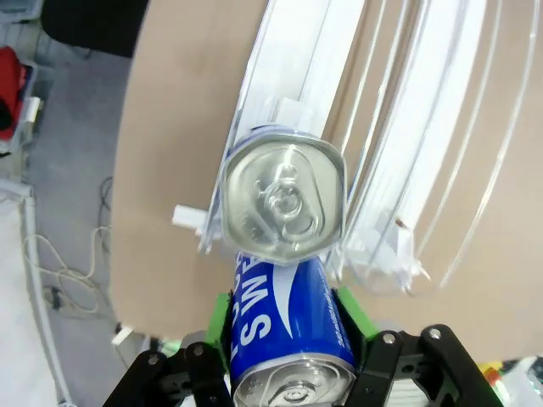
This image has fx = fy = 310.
Input: Which is nearer to us in this shot, the blue can @ 284,310 or the surface at 523,257? Use a full sentence.
Output: Comparing the blue can @ 284,310 and the surface at 523,257, the smaller distance from the camera belongs to the blue can @ 284,310.
Input: What depth does the camera see the surface at 293,391 at? (in inches) Use a full sentence.
Output: In camera coordinates, the surface at 293,391 has a depth of 3.8 in.
Input: Estimate the true distance between the surface at 57,65 and the blue can @ 284,310. (in inches) Use a full sentence.
Output: The direct distance between the surface at 57,65 and the blue can @ 284,310 works out to 54.5 in.
